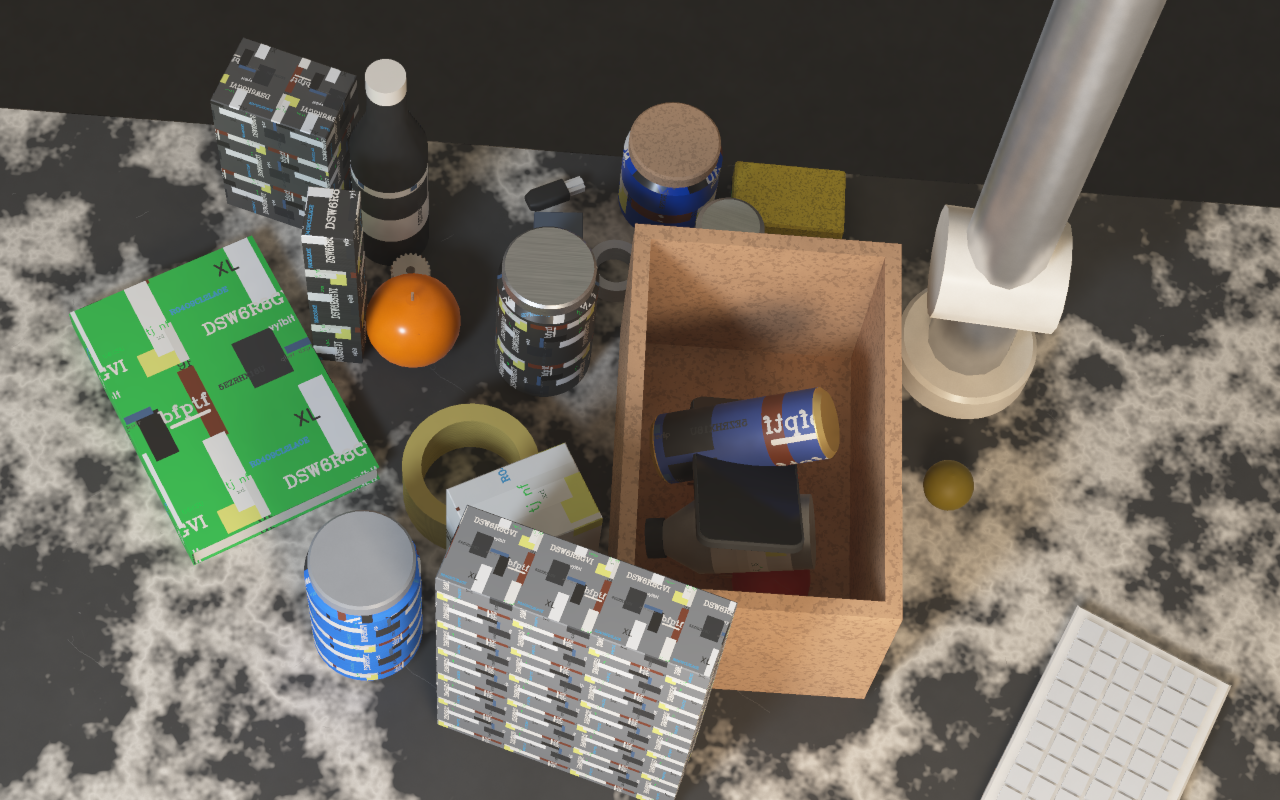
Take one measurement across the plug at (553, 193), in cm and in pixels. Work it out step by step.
Actual span ≈ 5.1 cm
Endpoints: (526, 203), (583, 183)
Span in pixels = sqrt((583 - 526)^2 + (203 - 183)^2) = 60 px
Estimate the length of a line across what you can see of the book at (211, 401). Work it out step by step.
Actual span ≈ 15.8 cm
Endpoints: (132, 442), (314, 350)
Span in pixels = sqrt((314 - 132)^2 + (442 - 350)^2) = 204 px
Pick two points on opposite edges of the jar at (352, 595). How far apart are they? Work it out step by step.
Actual span ≈ 8.0 cm
Endpoints: (307, 597), (421, 593)
Span in pixels = sqrt((421 - 307)^2 + (597 - 593)^2) = 114 px
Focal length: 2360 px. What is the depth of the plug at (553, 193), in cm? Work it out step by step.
Depth = focal length * actual span / span in pixels = 2360 * 5.1 / 60 = 200.6 cm
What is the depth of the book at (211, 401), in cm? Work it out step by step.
Depth = focal length * actual span / span in pixels = 2360 * 15.8 / 204 = 182.8 cm
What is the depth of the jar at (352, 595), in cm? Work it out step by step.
Depth = focal length * actual span / span in pixels = 2360 * 8.0 / 114 = 165.6 cm
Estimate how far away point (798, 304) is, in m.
1.83
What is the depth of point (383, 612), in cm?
165.0
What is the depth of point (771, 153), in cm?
284.9
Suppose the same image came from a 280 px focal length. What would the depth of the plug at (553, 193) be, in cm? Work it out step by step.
Depth = focal length * actual span / span in pixels = 280 * 5.1 / 60 = 23.8 cm
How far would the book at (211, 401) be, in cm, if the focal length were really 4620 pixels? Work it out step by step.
Depth = focal length * actual span / span in pixels = 4620 * 15.8 / 204 = 357.8 cm
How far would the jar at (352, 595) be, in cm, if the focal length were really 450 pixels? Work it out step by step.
Depth = focal length * actual span / span in pixels = 450 * 8.0 / 114 = 31.6 cm
